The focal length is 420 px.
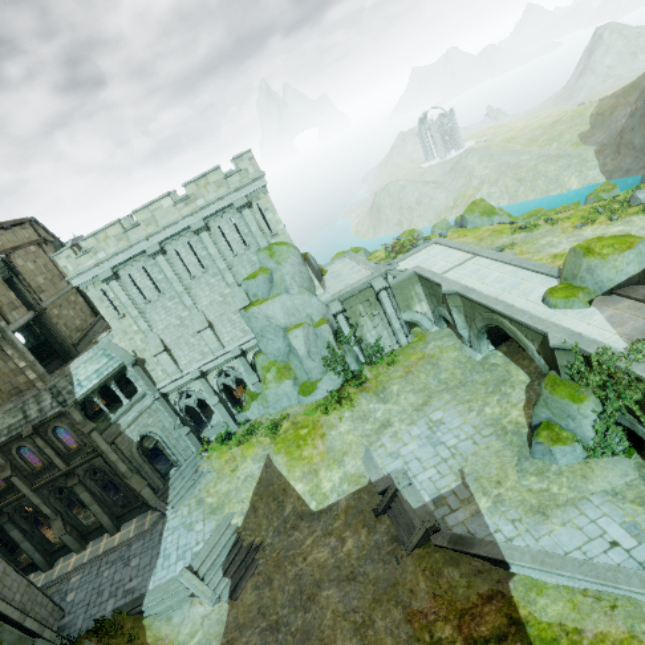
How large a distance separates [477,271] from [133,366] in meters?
23.3

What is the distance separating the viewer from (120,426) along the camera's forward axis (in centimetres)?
2744

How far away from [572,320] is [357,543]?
14269 millimetres

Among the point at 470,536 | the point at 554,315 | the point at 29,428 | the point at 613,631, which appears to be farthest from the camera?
the point at 29,428

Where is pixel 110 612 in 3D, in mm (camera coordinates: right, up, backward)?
(-11475, -15697, -22035)

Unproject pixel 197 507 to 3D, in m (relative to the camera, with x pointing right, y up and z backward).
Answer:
(-8.09, -11.90, -26.58)

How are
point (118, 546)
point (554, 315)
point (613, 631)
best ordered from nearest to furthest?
point (613, 631) → point (554, 315) → point (118, 546)

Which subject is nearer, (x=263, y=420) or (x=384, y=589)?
(x=384, y=589)

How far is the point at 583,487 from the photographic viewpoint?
1722 cm

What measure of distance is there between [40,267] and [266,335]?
1890 centimetres

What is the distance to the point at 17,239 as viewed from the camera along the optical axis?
3108 centimetres

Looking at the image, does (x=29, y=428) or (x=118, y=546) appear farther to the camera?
(x=118, y=546)

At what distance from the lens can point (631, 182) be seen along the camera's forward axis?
5905cm

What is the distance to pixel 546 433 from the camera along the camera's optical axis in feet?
60.3

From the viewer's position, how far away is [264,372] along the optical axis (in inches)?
1177

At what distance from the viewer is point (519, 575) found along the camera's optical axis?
1617 cm

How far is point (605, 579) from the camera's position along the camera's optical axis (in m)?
14.2

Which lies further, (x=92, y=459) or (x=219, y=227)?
(x=219, y=227)

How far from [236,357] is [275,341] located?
10.2 ft

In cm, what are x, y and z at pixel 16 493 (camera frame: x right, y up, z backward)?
(-1939, -1081, -2579)

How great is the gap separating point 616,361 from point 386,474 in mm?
11854

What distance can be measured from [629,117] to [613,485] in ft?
211

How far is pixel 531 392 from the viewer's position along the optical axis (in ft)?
75.3
